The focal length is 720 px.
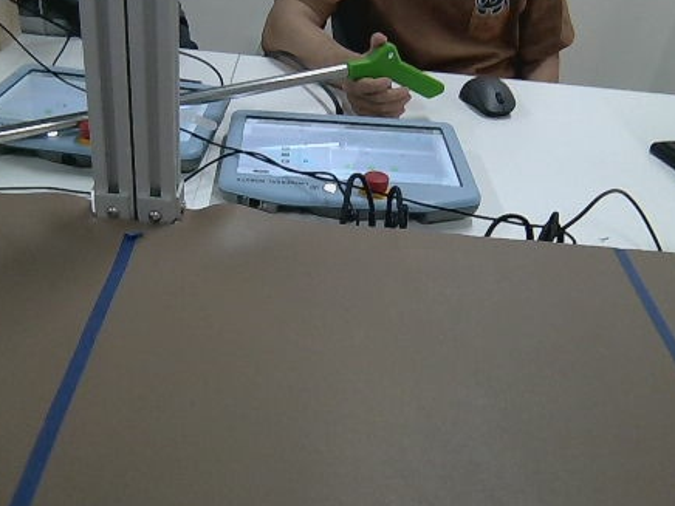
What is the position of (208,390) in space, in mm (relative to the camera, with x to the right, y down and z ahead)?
(-77, 83, 428)

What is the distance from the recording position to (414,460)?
400 mm

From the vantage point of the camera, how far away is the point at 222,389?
16.89 inches

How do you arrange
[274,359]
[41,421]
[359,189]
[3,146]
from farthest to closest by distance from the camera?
[3,146]
[359,189]
[274,359]
[41,421]

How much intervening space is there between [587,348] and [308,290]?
198 mm

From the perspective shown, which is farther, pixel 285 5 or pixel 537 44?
pixel 537 44

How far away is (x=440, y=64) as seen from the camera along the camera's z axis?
1384mm

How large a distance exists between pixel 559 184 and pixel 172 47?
1.948 feet

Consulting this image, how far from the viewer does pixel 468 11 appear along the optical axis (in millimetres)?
1356

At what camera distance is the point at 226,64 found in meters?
1.160

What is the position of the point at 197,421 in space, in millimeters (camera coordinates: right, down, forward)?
(-80, 96, 407)

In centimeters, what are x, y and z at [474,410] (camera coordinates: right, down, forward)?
(8.3, 9.6, 43.7)

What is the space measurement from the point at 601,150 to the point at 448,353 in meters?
0.662

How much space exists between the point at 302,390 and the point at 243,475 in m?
0.072

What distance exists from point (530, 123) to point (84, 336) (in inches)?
32.12

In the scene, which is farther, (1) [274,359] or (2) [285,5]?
(2) [285,5]

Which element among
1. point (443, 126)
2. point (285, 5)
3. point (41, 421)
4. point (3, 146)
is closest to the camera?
point (41, 421)

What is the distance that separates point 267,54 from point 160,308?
0.830 m

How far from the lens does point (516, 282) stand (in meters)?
0.555

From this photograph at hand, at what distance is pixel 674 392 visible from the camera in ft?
1.545

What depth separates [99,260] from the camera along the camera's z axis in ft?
1.711

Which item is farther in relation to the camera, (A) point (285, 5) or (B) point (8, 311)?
(A) point (285, 5)

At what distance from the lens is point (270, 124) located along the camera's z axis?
0.924 meters
